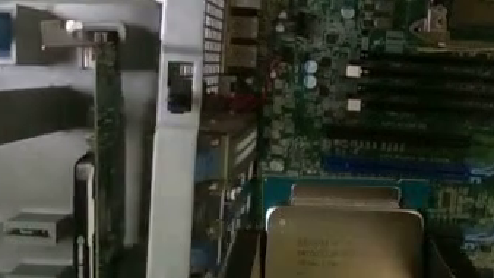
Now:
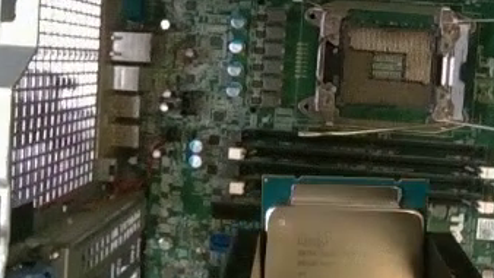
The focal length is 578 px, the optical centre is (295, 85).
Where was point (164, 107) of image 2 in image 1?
[280, 28]
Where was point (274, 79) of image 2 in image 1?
[386, 2]
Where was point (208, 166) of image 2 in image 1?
[320, 87]
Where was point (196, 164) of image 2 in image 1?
[311, 84]
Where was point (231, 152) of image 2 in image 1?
[349, 70]
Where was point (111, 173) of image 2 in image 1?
[232, 90]
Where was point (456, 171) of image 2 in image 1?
out of view
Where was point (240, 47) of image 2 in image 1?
out of view
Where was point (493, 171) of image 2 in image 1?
out of view
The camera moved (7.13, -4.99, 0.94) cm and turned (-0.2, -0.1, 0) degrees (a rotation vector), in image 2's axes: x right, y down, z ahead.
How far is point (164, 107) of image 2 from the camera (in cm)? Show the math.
Match in image 1: (280, 28)
Lens distortion: small
With the camera's turn undone = (280, 28) rotated by (0.2, 0.1, 0) degrees = (281, 26)
Parallax in x = 281 − 164 = 117 px
Pixels from centre = 281 − 295 = -14 px
Depth = (focal length × move right − pixels from centre × move ahead) ÷ parallax = (578 × 7.13 − (-14) × 0.94) ÷ 117 = (4121.14 − (-13.16)) ÷ 117 = 4134.3 ÷ 117 = 35.3 cm
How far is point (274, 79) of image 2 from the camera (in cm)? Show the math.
Match in image 1: (386, 2)
Lens distortion: small
With the camera's turn undone = (386, 2) rotated by (0.2, 0.1, 0) degrees = (387, 0)
Parallax in x = 387 − 274 = 113 px
Pixels from centre = 387 − 295 = 92 px
Depth = (focal length × move right − pixels from centre × move ahead) ÷ parallax = (578 × 7.13 − 92 × 0.94) ÷ 113 = (4121.14 − 86.48) ÷ 113 = 4034.66 ÷ 113 = 35.7 cm
